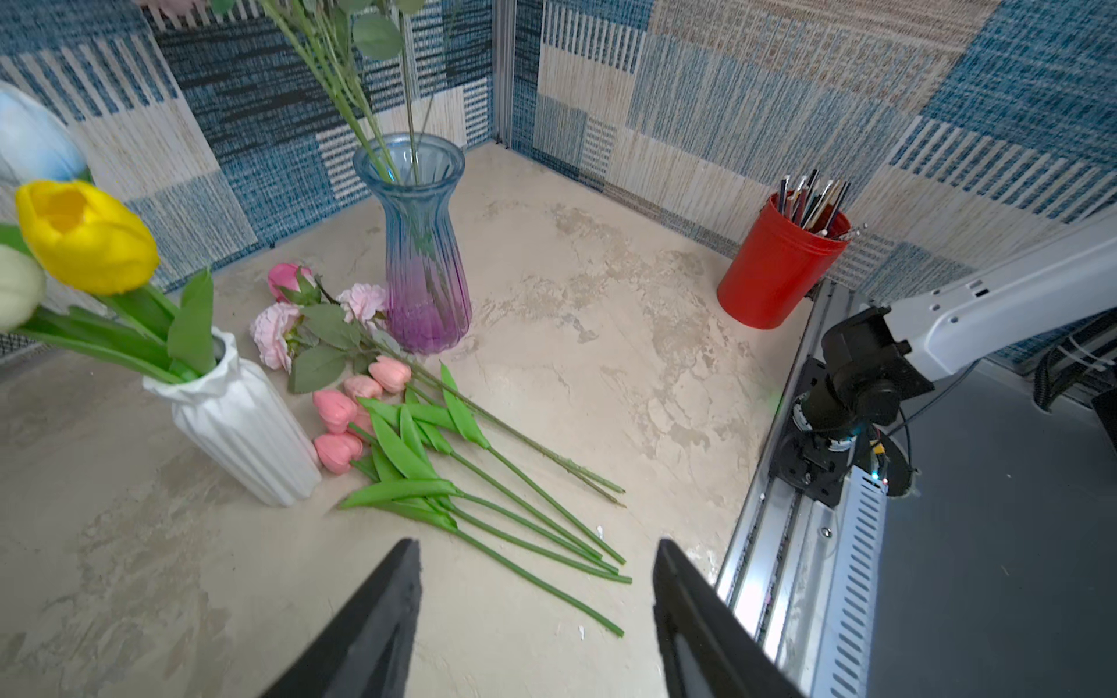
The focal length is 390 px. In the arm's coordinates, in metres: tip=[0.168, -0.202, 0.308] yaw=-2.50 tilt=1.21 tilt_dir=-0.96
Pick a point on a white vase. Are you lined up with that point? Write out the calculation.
White vase: pixel (230, 410)
Going straight down, the gripper lands at: (512, 671)
Error right in the picture ≈ -0.200 m
Error up in the picture ≈ 0.118 m
Picture right, in the arm's axes = (cos(yaw), sin(yaw)) = (cos(-2.50), sin(-2.50)) = (-0.801, -0.598)
Picture up, in the arm's axes = (-sin(yaw), cos(yaw)) = (0.598, -0.801)
Move = error right · picture right + error up · picture up = -0.200 · (-0.801, -0.598) + 0.118 · (0.598, -0.801) = (0.231, 0.025) m
New position = tip + move = (0.168, -0.202) + (0.231, 0.025) = (0.399, -0.177) m
Length of the move = √(0.231² + 0.025²) = 0.232 m
Lined up (within 0.02 m)? 0.232 ≥ 0.02, so no
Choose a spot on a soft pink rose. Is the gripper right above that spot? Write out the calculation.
Soft pink rose: pixel (273, 323)
Going straight down, the gripper lands at: (512, 671)
Error right in the picture ≈ -0.275 m
Error up in the picture ≈ 0.273 m
Picture right, in the arm's axes = (cos(yaw), sin(yaw)) = (cos(-2.50), sin(-2.50)) = (-0.801, -0.598)
Picture up, in the arm's axes = (-sin(yaw), cos(yaw)) = (0.598, -0.801)
Move = error right · picture right + error up · picture up = -0.275 · (-0.801, -0.598) + 0.273 · (0.598, -0.801) = (0.384, -0.054) m
New position = tip + move = (0.168, -0.202) + (0.384, -0.054) = (0.552, -0.256) m
Length of the move = √(0.384² + (-0.054)²) = 0.388 m
Lined up (within 0.02 m)? 0.388 ≥ 0.02, so no
